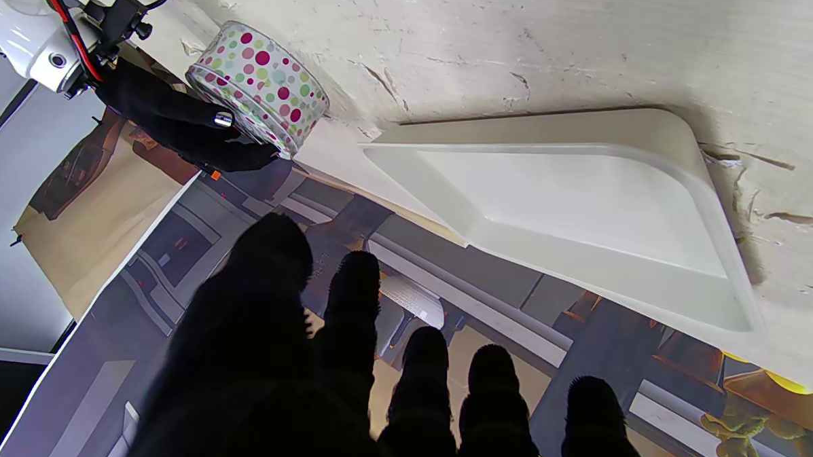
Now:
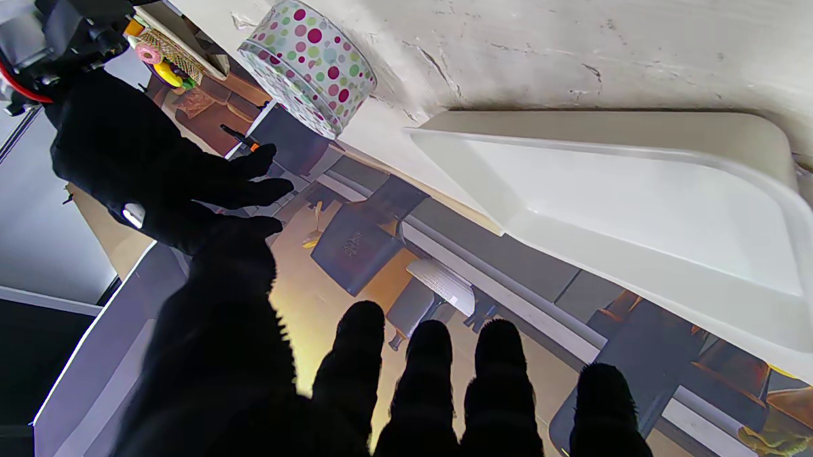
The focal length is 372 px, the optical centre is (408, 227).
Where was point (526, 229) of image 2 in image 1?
[487, 237]
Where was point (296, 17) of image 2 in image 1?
[243, 40]
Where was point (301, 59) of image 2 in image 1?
[250, 81]
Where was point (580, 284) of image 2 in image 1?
[543, 289]
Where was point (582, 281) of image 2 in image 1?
[545, 286]
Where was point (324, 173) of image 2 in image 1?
[288, 196]
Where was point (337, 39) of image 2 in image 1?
[285, 60]
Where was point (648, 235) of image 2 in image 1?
[595, 233]
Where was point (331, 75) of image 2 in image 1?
[282, 96]
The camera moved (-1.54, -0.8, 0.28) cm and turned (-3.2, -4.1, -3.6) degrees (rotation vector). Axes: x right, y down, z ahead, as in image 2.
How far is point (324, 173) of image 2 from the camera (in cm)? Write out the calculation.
In image 1: (288, 196)
Lens distortion: small
With the camera's turn undone = (288, 196) rotated by (3.2, 4.1, 3.6) degrees = (319, 169)
Disparity in x = 319 - 324 = -5 px, too small to triangulate
Depth by eye ≈ 90.3 cm
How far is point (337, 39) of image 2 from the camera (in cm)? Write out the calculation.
In image 1: (285, 60)
Lens distortion: small
With the camera's turn undone = (285, 60) rotated by (3.2, 4.1, 3.6) degrees = (322, 31)
Disparity in x = 322 - 337 = -15 px
Pixels from centre = 322 - 408 = -86 px
Depth = (focal length * move right - pixels from centre * move ahead) / disparity = (372 * (-1.54) - (-86) * 0.28) / (-15) = (-572.88 - (-24.08)) / (-15) = -548.8 / (-15) = 36.6 cm
